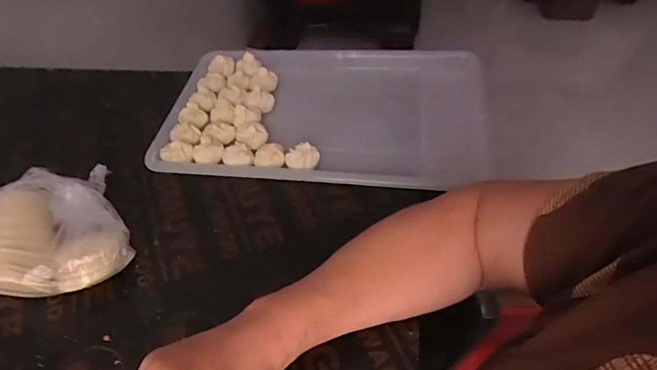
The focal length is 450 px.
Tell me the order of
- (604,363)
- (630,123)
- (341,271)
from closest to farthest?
(604,363), (341,271), (630,123)

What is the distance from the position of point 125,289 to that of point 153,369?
0.163m

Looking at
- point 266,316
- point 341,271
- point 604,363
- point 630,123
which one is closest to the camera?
point 604,363

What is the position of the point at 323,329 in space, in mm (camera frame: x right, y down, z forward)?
(-4, 100, 305)

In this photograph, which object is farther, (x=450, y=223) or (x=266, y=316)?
(x=450, y=223)

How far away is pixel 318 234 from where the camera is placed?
43.3 cm

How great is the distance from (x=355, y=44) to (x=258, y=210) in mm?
1504

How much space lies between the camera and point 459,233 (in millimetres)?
345

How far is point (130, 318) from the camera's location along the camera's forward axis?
1.221ft

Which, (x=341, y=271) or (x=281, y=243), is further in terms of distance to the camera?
(x=281, y=243)

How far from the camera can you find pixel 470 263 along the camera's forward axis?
347 millimetres

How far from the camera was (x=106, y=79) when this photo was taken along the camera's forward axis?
60.6 centimetres

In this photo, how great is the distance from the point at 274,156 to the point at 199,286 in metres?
0.156

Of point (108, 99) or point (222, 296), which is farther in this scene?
point (108, 99)

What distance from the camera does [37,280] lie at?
35.6 cm

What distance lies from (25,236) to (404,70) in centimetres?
46.1

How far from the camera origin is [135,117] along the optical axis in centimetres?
56.6

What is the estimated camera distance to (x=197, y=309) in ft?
1.244

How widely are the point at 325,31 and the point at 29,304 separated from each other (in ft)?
5.314

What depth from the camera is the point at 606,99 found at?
167.0cm

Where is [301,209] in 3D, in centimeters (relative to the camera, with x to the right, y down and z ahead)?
(-2.8, 2.5, 44.9)

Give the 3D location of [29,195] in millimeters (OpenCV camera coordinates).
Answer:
(-282, 10, 401)

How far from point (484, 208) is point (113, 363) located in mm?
317
